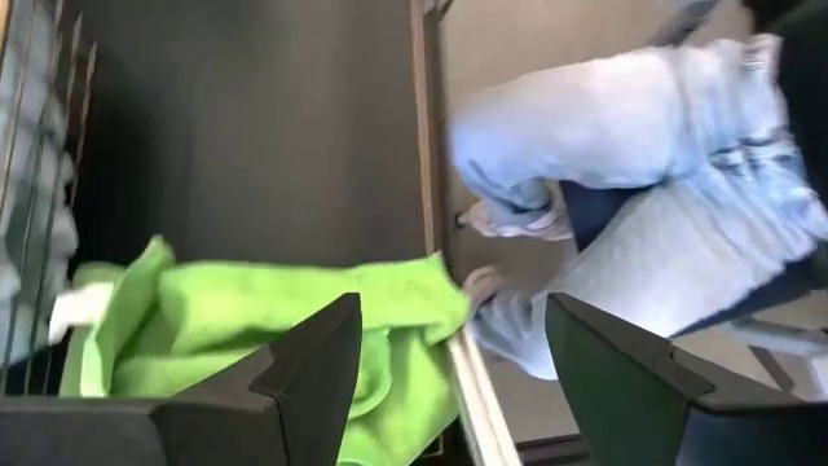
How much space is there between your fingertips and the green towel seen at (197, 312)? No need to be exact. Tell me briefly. 18 centimeters in a straight line.
